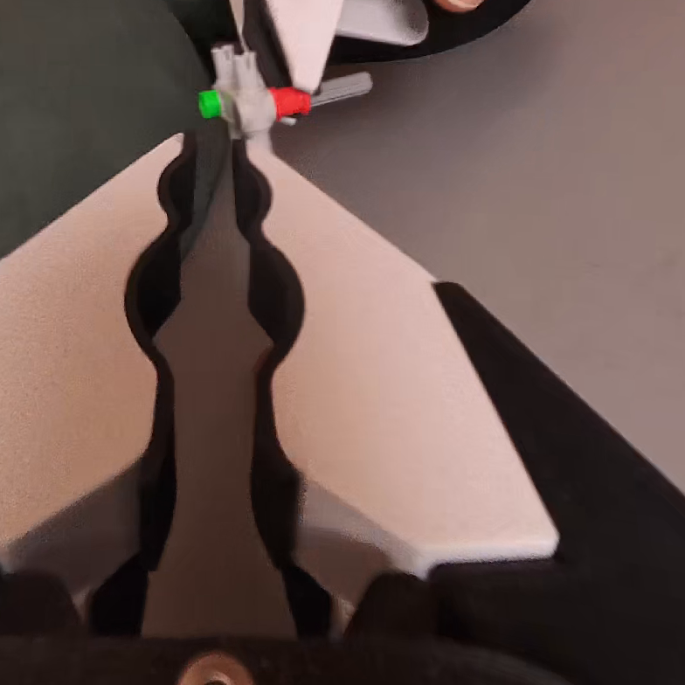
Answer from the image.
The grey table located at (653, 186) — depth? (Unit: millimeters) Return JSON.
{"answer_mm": 227}

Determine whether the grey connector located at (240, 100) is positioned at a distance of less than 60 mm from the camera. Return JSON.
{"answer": false}

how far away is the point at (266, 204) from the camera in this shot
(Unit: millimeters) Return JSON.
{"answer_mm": 110}

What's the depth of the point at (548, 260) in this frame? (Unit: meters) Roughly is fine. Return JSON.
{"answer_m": 0.23}

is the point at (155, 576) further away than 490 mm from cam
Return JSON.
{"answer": false}

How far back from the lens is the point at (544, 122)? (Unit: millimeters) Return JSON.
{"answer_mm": 266}

